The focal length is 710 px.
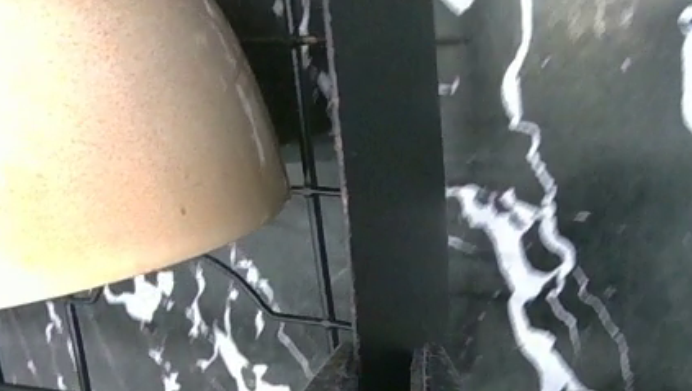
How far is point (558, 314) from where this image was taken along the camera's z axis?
7.16 inches

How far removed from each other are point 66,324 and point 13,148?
0.169 meters

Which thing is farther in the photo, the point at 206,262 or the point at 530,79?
the point at 206,262

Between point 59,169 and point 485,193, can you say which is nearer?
point 59,169

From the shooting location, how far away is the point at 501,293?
0.617 ft

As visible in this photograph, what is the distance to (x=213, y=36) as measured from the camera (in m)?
0.143

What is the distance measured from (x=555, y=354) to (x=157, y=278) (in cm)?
13.1

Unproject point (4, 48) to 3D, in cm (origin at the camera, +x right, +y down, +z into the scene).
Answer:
(-5.0, -2.1, 11.3)

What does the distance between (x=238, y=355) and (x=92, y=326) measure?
6.0 centimetres

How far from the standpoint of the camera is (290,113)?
20.4 centimetres

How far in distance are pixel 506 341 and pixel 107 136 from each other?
12.0cm

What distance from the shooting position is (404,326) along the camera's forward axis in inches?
5.60

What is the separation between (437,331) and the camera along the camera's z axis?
155 mm

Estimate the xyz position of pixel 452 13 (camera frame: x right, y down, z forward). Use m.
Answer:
(0.027, -0.044, 0.179)

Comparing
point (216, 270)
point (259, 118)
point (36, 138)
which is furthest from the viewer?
point (216, 270)

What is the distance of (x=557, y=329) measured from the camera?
0.601ft

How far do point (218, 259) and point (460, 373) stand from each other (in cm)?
8.4

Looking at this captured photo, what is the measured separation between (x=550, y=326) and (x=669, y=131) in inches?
2.31

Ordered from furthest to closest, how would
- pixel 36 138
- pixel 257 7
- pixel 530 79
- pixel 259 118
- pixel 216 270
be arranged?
1. pixel 216 270
2. pixel 257 7
3. pixel 530 79
4. pixel 259 118
5. pixel 36 138

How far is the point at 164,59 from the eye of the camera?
0.128 metres

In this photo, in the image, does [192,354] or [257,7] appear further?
[192,354]

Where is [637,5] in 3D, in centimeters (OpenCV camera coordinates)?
(6.6, -4.3, 16.0)

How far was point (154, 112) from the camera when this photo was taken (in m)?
0.123
